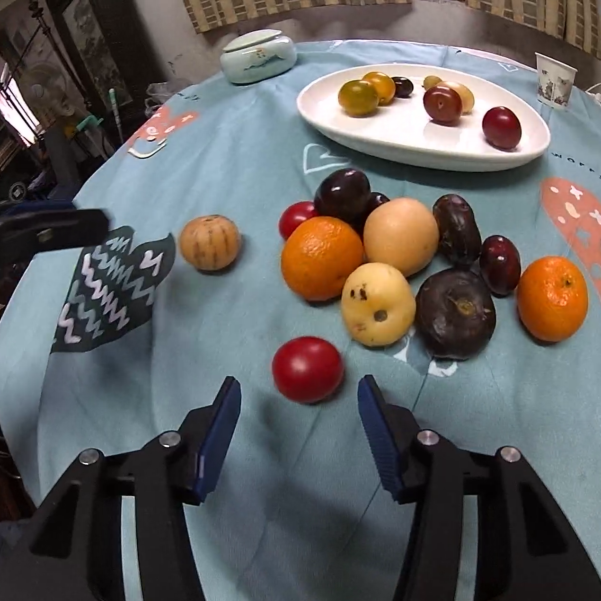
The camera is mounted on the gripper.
Which way should I slide the picture under the crop box to centre the white oval plate at x=399, y=133, right or left?
Answer: left
Treating the picture as a map oriented with south at the top, which is further south: the red tomato at x=307, y=366 or the orange fruit at x=323, y=251?
Answer: the orange fruit
